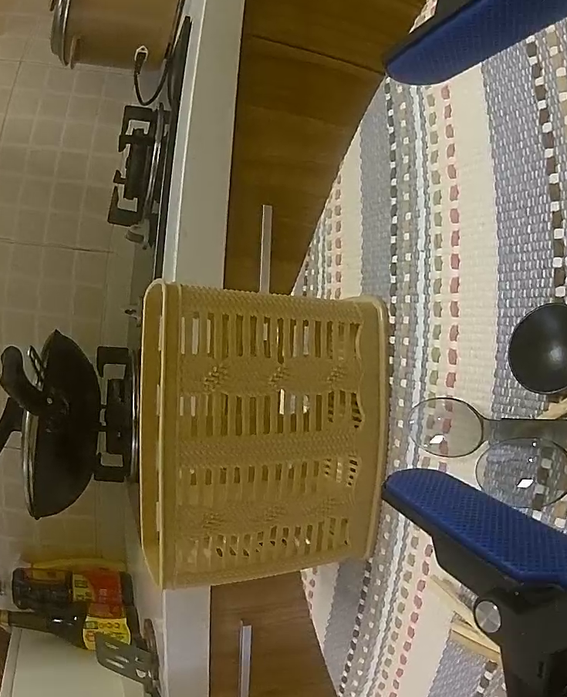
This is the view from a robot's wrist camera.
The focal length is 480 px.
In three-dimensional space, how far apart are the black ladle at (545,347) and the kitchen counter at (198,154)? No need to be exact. about 389 mm
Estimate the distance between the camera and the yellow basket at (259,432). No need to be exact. about 267 mm
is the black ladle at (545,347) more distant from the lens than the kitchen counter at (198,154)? no
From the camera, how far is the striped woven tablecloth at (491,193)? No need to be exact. about 219 mm
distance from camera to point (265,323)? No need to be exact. about 273 mm
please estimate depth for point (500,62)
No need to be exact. about 201 mm
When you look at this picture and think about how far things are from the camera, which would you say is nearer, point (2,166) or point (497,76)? point (497,76)
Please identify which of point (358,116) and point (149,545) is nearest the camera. point (149,545)
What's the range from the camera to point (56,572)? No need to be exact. about 810 mm
